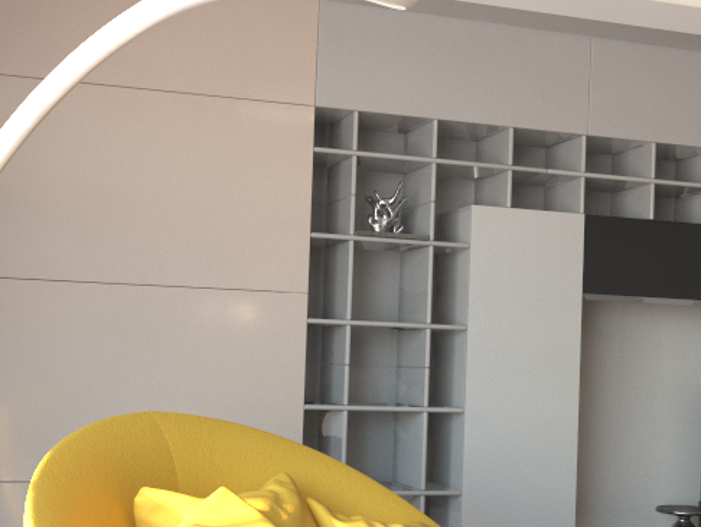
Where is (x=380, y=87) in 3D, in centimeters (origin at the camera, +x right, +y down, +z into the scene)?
(12, -67, 487)

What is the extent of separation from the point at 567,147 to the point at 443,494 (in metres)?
1.52

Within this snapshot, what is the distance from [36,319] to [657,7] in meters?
2.64

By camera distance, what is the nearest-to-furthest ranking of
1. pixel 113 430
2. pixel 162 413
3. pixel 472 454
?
1. pixel 113 430
2. pixel 162 413
3. pixel 472 454

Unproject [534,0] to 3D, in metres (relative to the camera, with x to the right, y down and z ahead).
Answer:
(0.70, -0.99, 4.83)

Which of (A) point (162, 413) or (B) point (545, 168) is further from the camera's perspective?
(B) point (545, 168)

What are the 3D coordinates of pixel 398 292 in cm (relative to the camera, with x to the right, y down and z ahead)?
(20, 12, 521)

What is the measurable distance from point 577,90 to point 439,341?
3.81 ft

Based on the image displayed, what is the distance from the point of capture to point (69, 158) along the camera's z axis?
452 cm

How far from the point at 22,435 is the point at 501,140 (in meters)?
2.15

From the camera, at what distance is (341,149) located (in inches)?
189

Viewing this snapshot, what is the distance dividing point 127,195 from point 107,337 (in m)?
0.51

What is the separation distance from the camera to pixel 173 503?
294 cm

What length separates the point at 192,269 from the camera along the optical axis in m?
4.62

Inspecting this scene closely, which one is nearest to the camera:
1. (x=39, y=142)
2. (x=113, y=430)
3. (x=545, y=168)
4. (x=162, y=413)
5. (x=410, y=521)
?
(x=113, y=430)

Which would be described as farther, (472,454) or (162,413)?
(472,454)

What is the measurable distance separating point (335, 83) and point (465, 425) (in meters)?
1.39

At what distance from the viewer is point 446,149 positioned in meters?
5.32

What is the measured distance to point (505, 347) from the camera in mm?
4944

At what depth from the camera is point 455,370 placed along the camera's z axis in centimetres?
501

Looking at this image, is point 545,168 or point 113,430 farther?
point 545,168

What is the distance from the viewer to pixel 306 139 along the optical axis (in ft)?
15.7

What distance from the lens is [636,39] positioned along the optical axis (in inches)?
203
